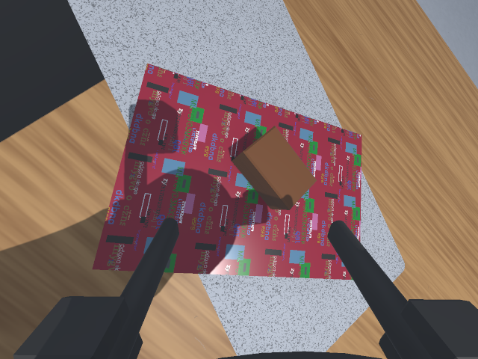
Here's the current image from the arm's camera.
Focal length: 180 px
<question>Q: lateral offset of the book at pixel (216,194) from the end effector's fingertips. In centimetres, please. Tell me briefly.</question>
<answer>About 3 cm left, I think.</answer>
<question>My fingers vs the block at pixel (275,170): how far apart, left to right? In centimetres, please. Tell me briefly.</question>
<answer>Around 2 cm right.</answer>
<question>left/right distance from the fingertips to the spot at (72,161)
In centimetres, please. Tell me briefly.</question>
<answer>Looks like 15 cm left.</answer>
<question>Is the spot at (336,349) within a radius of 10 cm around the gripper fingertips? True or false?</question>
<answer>false</answer>
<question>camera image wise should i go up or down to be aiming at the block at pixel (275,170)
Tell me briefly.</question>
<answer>Looks like up.</answer>
